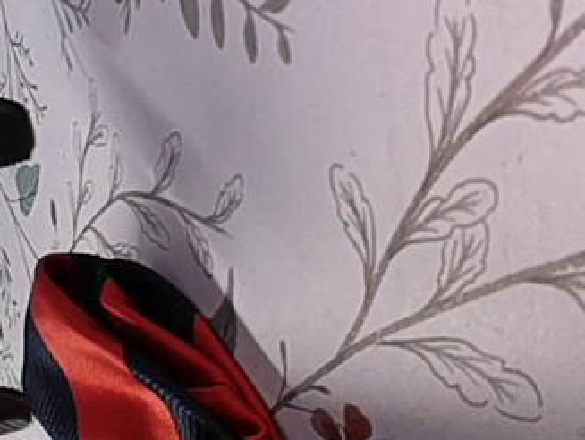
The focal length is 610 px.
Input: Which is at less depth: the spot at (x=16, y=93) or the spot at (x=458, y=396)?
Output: spot at (x=458, y=396)
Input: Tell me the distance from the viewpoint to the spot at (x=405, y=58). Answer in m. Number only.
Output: 0.066
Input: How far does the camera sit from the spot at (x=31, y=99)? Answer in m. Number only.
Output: 0.171
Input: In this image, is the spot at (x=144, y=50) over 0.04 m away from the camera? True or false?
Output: True.
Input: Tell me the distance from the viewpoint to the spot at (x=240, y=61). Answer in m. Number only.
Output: 0.089
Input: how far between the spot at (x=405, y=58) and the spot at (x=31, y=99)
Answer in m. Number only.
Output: 0.141
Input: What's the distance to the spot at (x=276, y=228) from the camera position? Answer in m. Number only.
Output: 0.089
